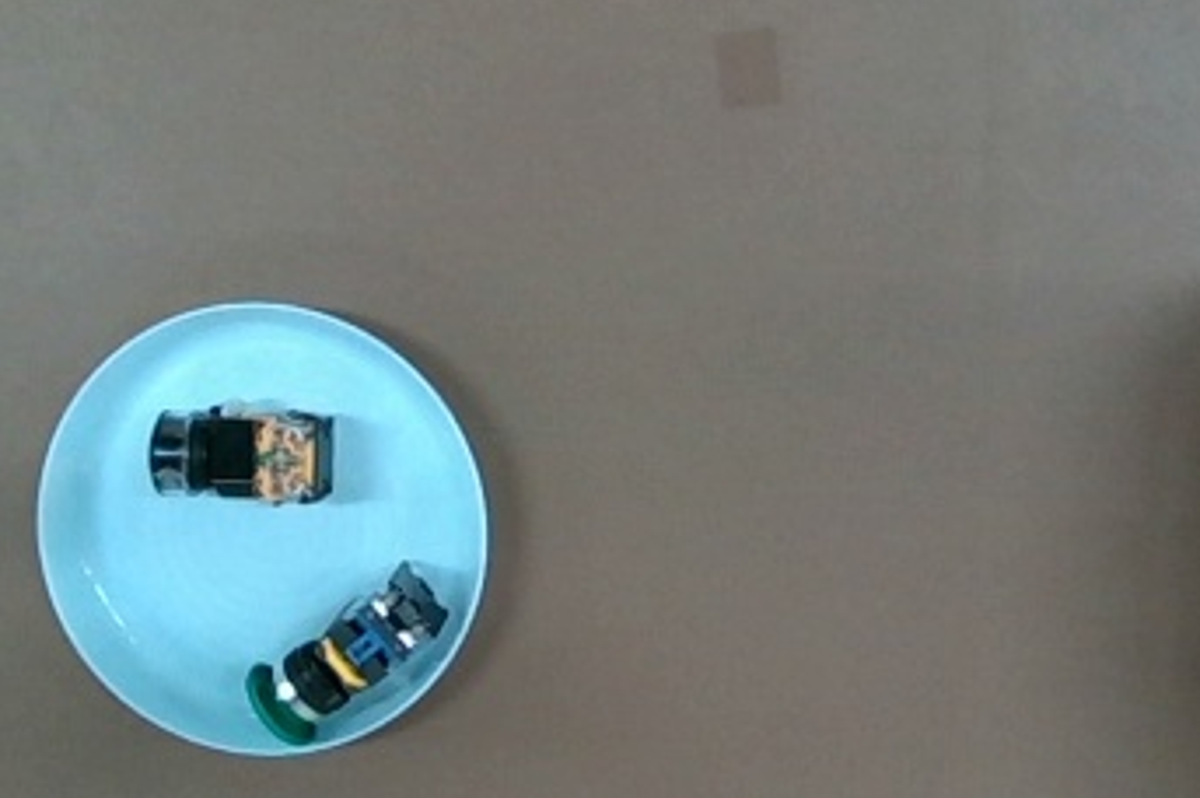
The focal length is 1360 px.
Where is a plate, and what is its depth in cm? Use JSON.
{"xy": [120, 582], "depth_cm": 56.8}
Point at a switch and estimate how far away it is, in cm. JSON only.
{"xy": [250, 453], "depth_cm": 53.4}
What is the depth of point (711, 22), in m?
0.531
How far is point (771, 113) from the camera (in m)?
0.532
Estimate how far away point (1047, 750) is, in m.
0.547
